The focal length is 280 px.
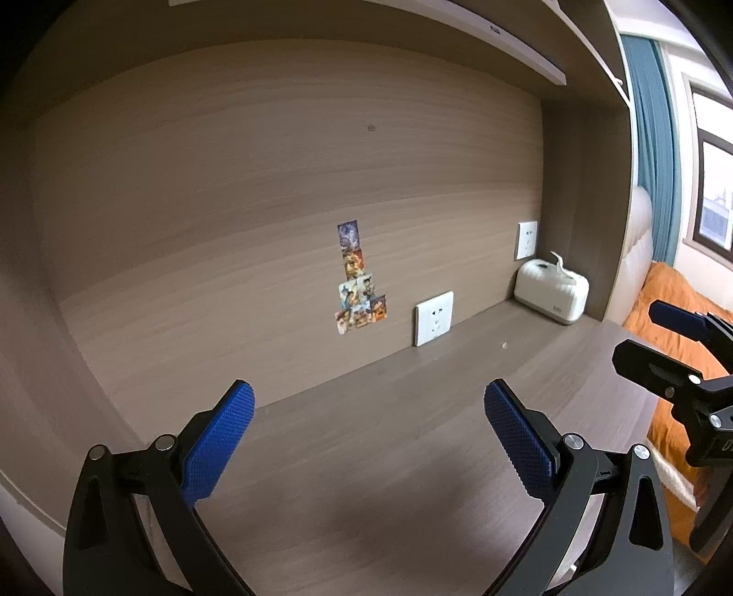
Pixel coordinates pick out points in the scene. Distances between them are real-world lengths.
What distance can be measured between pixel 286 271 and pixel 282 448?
0.231 meters

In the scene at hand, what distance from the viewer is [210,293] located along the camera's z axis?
11.61 inches

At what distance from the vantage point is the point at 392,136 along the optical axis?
321 millimetres

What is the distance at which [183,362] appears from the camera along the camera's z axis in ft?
1.006

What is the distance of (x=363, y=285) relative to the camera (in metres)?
0.398

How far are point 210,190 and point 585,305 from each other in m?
0.748

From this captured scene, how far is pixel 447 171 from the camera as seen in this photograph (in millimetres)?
383

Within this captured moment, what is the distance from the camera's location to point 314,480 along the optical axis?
0.289m

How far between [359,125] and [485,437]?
0.427m

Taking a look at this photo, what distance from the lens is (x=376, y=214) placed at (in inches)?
14.17

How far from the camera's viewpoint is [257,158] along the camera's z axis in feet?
0.851

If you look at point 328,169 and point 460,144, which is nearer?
point 328,169

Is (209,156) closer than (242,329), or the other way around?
(209,156)

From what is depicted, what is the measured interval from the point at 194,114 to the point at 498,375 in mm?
543

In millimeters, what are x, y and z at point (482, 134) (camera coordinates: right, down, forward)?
(200, -296, 384)

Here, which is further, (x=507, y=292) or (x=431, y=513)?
(x=507, y=292)

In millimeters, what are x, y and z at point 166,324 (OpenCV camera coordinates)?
(-238, 20, 278)

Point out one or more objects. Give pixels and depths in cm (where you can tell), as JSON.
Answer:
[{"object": "tissue box", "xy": [551, 293], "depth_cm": 50.4}, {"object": "bedding", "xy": [669, 284]}, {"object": "wall socket", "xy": [434, 318], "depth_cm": 48.6}, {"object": "curtain", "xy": [650, 137]}]
